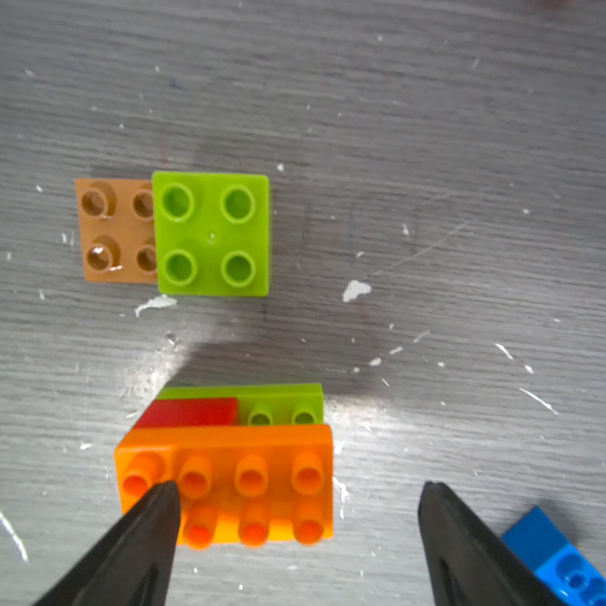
The camera sees the blue brick at pixel (534, 539) at a depth of 14.0 centimetres.
Taken left-right from the claw, the blue brick at pixel (534, 539) is located 9.1 centimetres to the right.
The hand-frame displacement from the fingertips to the orange oblong lego brick at pixel (251, 476) is 1.7 centimetres to the left, 0.5 centimetres up and 0.2 centimetres forward.
